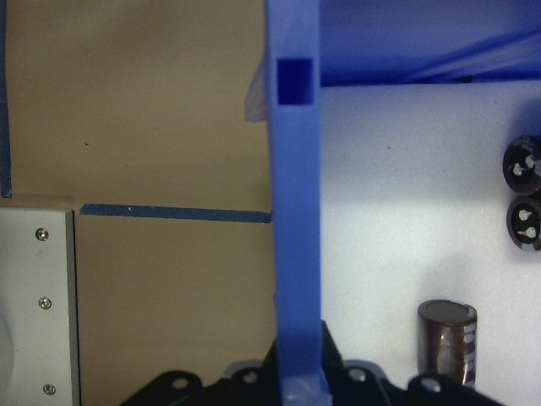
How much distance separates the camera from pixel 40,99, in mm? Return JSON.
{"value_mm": 327}
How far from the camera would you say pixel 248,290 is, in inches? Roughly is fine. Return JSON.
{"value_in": 14}
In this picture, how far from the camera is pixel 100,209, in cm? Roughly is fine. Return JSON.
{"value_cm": 34}
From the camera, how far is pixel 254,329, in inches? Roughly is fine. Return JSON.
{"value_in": 14}
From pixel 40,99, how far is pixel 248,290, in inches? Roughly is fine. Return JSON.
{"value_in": 9}
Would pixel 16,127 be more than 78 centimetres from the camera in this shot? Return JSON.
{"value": false}
